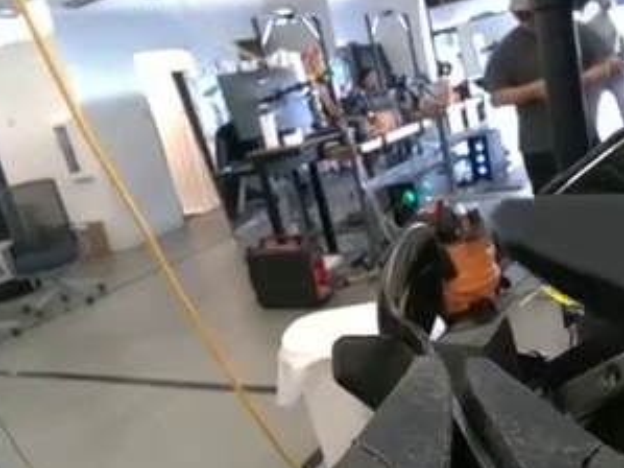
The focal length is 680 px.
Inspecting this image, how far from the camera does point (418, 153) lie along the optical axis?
16.153ft

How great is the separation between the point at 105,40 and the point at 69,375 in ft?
9.272

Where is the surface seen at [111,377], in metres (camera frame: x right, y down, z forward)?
(-1.093, 0.798, 3.885)

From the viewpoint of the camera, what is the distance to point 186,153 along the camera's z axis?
5843mm

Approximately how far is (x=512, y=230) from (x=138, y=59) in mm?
5917

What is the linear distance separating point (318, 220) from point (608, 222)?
180.42 inches

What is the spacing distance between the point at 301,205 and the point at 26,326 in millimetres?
2424

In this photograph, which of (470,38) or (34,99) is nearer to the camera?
(470,38)

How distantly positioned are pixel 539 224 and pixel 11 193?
6262 millimetres

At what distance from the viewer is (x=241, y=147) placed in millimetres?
4458

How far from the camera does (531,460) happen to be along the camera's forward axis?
68mm

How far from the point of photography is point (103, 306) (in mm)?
5378

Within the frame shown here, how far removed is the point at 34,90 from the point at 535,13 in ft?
18.975

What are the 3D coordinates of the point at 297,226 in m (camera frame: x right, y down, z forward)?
(-0.079, -0.043, 4.551)

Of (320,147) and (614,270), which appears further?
(320,147)

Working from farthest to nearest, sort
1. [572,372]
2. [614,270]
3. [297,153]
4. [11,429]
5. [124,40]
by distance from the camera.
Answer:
1. [124,40]
2. [297,153]
3. [11,429]
4. [572,372]
5. [614,270]

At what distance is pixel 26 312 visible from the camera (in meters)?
5.496

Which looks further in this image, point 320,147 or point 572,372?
point 320,147

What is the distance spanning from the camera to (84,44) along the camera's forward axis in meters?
5.667

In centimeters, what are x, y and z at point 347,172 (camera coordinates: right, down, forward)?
(25.9, -41.7, 468.4)

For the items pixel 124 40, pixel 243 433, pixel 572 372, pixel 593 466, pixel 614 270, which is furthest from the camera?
pixel 124 40

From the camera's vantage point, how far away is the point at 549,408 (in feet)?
0.256

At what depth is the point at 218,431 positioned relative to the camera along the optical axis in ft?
9.660
